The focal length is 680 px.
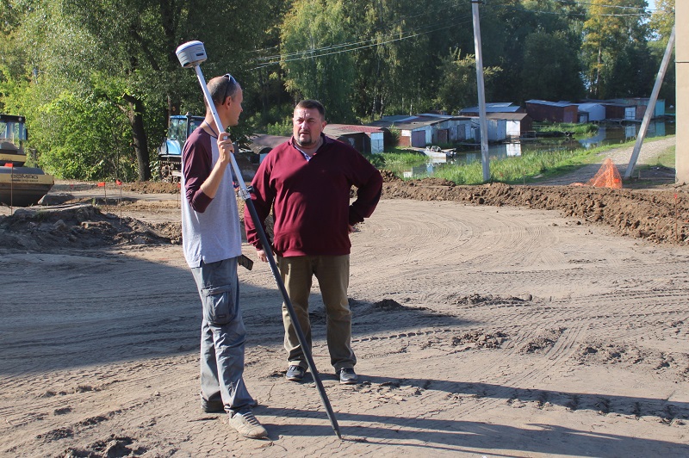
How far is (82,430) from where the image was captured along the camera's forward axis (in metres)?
4.23

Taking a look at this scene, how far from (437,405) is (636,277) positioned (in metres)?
5.96

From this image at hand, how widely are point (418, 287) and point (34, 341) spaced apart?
4879 mm

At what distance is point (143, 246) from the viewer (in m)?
12.2

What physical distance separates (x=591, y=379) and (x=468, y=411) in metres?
1.35

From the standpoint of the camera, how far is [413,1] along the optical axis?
2485 inches

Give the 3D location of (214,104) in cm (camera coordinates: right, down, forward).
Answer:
(-81, -77, 421)

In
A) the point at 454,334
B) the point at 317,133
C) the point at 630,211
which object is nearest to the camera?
the point at 317,133

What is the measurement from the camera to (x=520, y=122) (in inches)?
2498

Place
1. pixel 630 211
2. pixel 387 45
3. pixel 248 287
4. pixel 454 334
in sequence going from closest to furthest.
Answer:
1. pixel 454 334
2. pixel 248 287
3. pixel 630 211
4. pixel 387 45

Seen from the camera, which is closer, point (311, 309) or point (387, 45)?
point (311, 309)

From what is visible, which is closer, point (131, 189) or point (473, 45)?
point (131, 189)

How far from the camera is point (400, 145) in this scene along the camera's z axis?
5253 cm

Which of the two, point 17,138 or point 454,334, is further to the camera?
point 17,138

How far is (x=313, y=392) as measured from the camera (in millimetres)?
4938

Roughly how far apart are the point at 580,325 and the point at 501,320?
801 mm

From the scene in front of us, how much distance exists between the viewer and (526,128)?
6481 cm

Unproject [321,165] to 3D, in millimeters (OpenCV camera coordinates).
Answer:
(-164, -456, 4902)

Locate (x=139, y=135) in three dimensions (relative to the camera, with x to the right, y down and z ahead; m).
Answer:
(-8.64, -3.93, 28.64)

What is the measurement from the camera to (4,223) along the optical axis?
1259cm

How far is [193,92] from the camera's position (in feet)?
84.1

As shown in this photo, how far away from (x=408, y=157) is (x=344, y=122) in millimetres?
10496

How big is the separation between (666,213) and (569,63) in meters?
69.5
